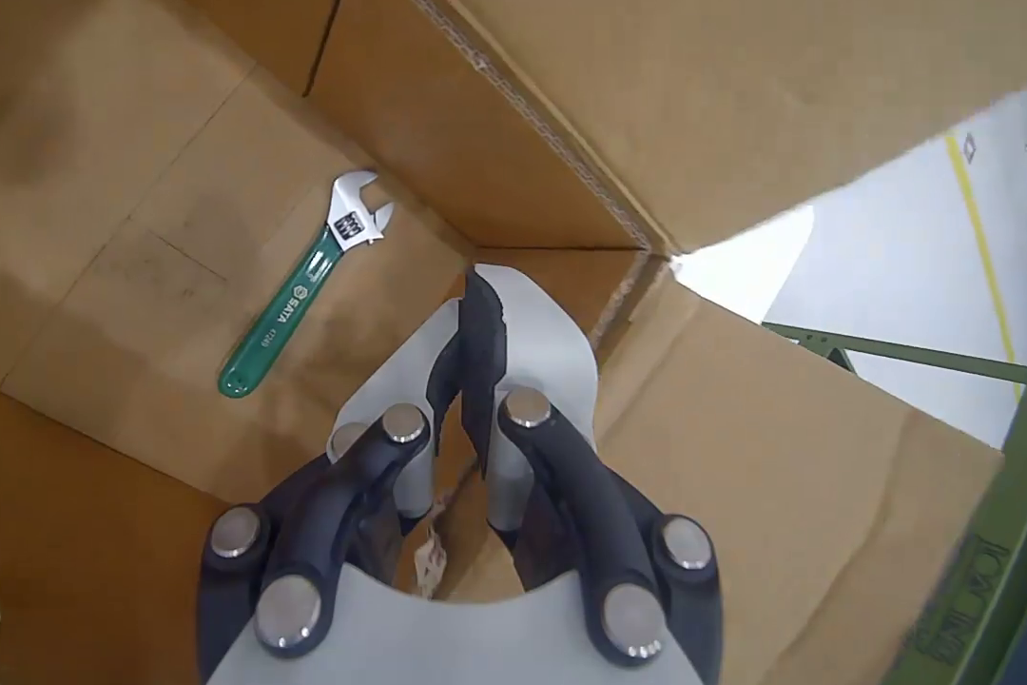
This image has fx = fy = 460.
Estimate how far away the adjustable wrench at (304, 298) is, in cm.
27.2
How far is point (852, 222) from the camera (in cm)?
164.0
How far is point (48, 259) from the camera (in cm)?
22.7
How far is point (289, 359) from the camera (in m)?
0.280
